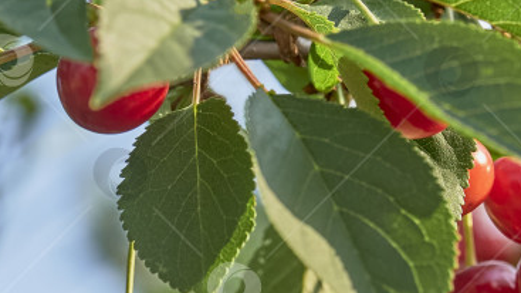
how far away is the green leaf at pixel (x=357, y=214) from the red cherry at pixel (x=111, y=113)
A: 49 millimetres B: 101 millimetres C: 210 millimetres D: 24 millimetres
A
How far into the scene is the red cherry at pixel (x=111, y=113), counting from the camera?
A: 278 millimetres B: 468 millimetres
A
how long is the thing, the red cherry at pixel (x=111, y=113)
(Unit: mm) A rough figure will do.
18 millimetres
